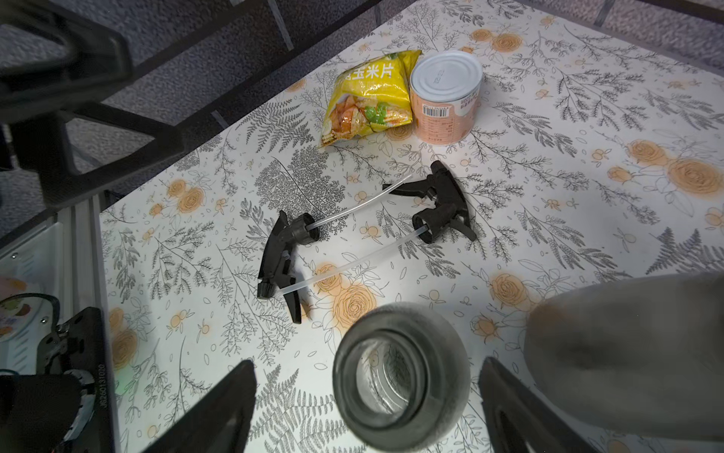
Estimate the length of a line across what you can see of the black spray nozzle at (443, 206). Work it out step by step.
Physical size: about 5.8 cm
Edges: (414, 227), (463, 194)
Size in pixels = sqrt((463 - 414)^2 + (227 - 194)^2) = 59 px
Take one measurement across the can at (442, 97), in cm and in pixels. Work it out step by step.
Physical size: about 6.8 cm
Edges: (411, 97), (477, 97)
Size in pixels = 477 - 411 = 66 px
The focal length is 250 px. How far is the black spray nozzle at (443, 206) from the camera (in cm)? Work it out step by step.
Distance from the camera = focal length * physical size / size in pixels = 250 * 5.8 / 59 = 24.6 cm
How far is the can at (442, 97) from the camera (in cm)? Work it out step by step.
Distance from the camera = focal length * physical size / size in pixels = 250 * 6.8 / 66 = 25.8 cm
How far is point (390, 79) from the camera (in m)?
0.304
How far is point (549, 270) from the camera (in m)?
0.226
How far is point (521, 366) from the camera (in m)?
0.202
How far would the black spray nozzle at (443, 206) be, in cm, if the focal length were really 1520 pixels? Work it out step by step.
Distance from the camera = focal length * physical size / size in pixels = 1520 * 5.8 / 59 = 149.4 cm
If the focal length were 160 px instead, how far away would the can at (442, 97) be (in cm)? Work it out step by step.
Distance from the camera = focal length * physical size / size in pixels = 160 * 6.8 / 66 = 16.5 cm
